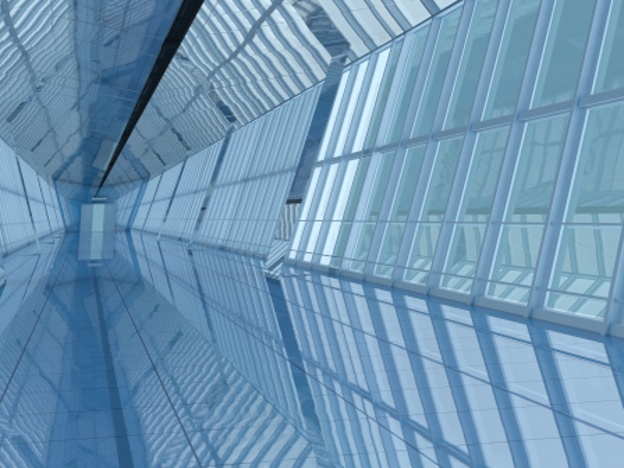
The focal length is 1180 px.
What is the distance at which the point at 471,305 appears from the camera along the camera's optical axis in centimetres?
1481

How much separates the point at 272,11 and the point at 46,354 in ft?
22.2

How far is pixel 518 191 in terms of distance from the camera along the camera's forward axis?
105 ft

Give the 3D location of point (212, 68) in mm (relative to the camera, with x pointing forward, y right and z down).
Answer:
(22702, -1903, -3043)

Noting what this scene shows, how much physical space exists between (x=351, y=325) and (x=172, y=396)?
15.4 feet

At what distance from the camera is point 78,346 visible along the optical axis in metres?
11.7

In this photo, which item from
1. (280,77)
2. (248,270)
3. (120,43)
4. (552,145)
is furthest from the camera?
(552,145)

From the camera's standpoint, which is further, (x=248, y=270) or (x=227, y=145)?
(x=227, y=145)

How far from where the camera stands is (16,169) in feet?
134

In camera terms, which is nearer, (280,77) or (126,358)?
(126,358)

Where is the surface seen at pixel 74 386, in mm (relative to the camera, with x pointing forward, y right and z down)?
(8946, -1577, 943)

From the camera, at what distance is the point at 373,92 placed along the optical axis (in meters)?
23.4

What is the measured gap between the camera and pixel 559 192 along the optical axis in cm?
1305

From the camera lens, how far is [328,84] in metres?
24.6

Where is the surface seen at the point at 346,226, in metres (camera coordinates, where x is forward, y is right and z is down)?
(39.80, 1.11, -0.29)

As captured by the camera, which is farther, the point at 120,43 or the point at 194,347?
the point at 120,43

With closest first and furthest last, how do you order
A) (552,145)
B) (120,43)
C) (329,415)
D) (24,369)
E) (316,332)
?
(329,415) → (24,369) → (316,332) → (120,43) → (552,145)

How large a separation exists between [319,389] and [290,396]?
0.31 meters

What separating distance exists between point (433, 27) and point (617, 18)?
15.9m

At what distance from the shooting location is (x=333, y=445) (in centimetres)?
641

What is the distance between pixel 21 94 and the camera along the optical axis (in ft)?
100

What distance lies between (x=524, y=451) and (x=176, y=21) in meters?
11.6

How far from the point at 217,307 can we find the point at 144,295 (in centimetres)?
291
